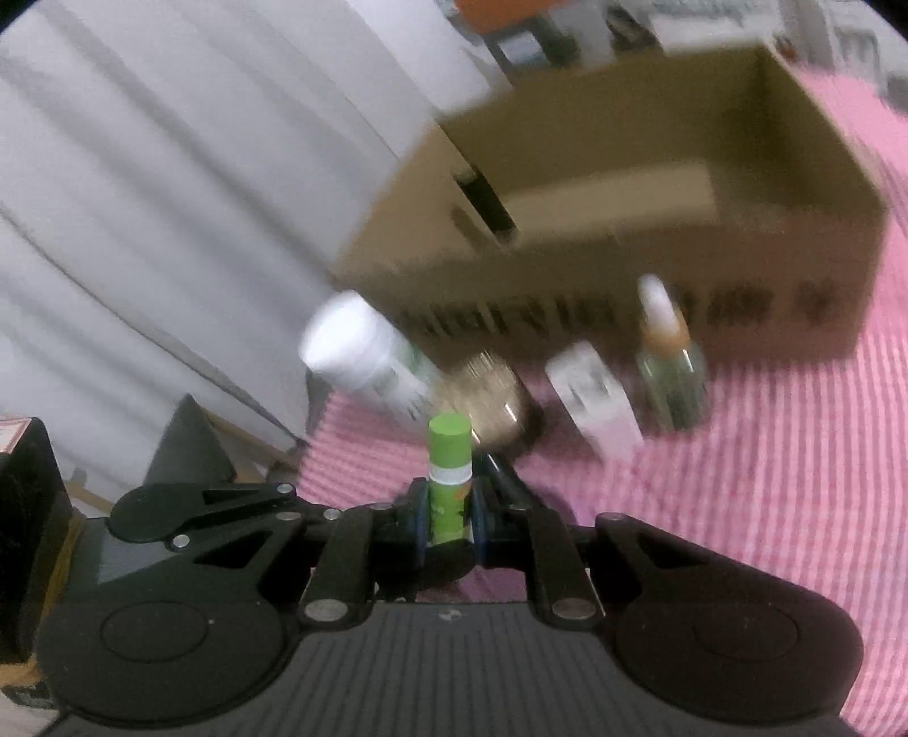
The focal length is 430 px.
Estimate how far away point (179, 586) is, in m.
0.054
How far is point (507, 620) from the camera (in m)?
0.056
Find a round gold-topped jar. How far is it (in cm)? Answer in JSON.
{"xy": [488, 403], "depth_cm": 22.6}
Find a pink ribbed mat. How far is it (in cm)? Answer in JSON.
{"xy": [738, 482], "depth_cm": 16.6}
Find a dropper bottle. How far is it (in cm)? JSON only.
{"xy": [670, 363], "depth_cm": 16.0}
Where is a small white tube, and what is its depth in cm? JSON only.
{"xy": [596, 392], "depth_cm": 18.7}
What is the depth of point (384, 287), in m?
0.239
